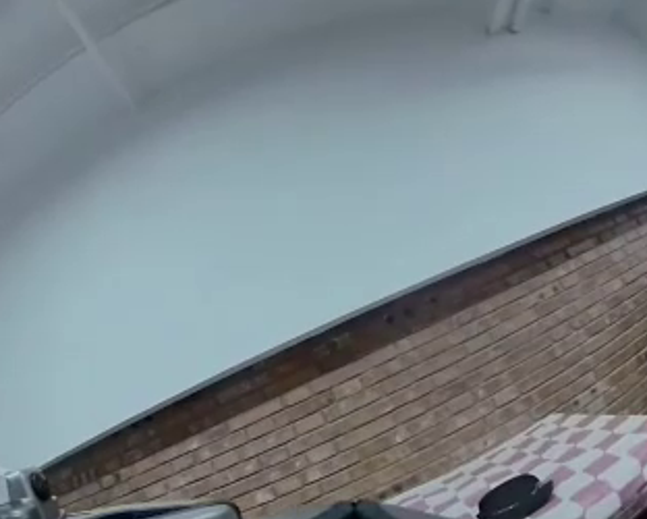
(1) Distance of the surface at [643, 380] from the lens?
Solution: ~89.6 cm
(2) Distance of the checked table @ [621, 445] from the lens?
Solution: ~44.3 cm
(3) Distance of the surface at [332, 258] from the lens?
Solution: ~115.3 cm
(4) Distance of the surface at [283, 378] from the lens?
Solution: ~112.1 cm
